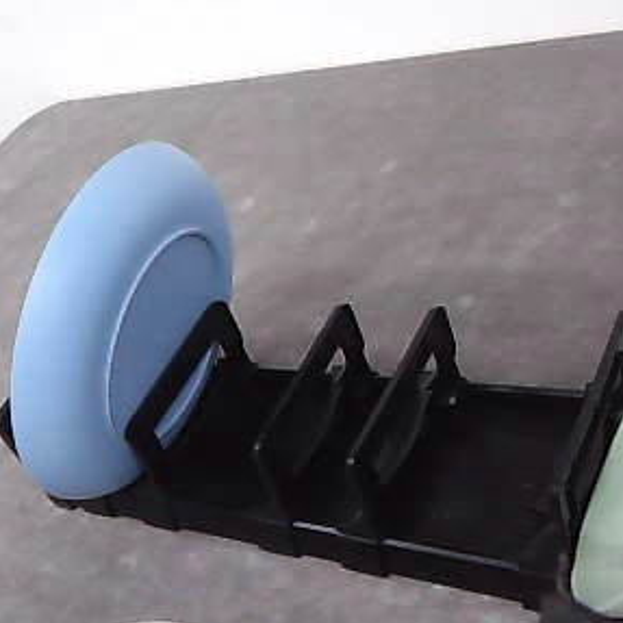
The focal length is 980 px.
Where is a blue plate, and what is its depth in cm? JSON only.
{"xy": [135, 265], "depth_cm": 47.0}
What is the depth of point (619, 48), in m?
0.70
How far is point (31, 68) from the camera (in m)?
1.11
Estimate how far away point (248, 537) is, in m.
0.52
